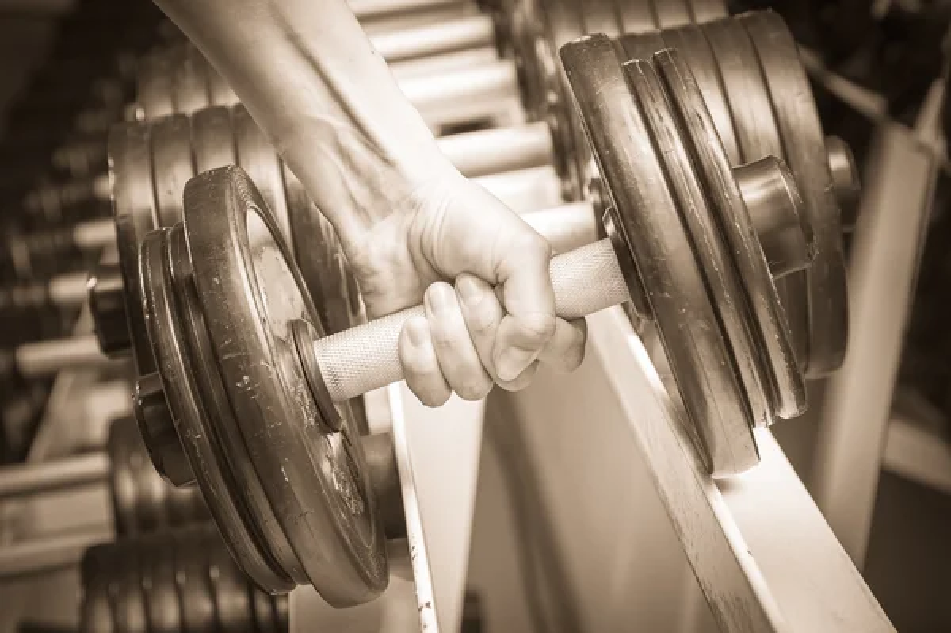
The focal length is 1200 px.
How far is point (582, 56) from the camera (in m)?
0.526
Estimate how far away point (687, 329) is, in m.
0.498
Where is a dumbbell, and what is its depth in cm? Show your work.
Position in the image: (311, 378)
Endpoints: (140, 425), (796, 207)
Size in pixels = sqrt((796 - 140)^2 + (425 - 207)^2) = 691 px
True size: about 29.6 cm
Distance from the camera = focal length * true size / size in pixels = 1200 * 29.6 / 691 = 51.4 cm
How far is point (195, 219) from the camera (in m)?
0.518
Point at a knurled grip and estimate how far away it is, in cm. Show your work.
Position in the image: (381, 335)
Endpoints: (320, 370), (618, 268)
Size in pixels = sqrt((618 - 320)^2 + (370 - 268)^2) = 315 px
True size: about 14.7 cm
Distance from the camera = focal length * true size / size in pixels = 1200 * 14.7 / 315 = 56.0 cm
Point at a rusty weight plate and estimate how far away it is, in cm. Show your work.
Position in the image: (660, 249)
Endpoints: (587, 40), (739, 471)
Size in pixels = sqrt((739 - 587)^2 + (471 - 40)^2) = 457 px
True size: about 19.0 cm
Distance from the camera = focal length * true size / size in pixels = 1200 * 19.0 / 457 = 49.9 cm
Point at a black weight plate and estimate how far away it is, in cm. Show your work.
Position in the image: (281, 389)
Endpoints: (205, 173), (357, 602)
Size in pixels = sqrt((357 - 205)^2 + (602 - 173)^2) = 455 px
True size: about 19.6 cm
Distance from the camera = focal length * true size / size in pixels = 1200 * 19.6 / 455 = 51.7 cm
